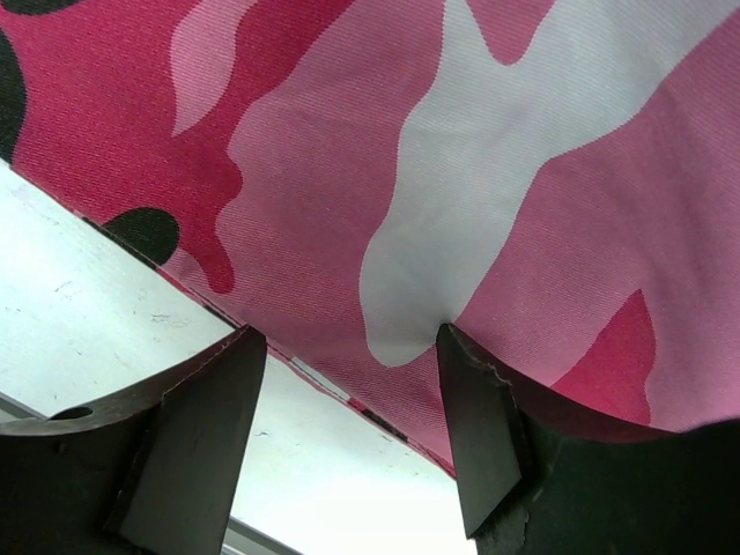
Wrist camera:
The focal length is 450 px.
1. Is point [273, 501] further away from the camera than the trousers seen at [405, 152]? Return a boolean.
True
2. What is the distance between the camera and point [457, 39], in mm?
88
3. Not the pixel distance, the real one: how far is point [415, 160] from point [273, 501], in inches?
8.0
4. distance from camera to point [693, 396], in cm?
13.4
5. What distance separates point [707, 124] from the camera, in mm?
92
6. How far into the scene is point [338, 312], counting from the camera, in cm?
13.4
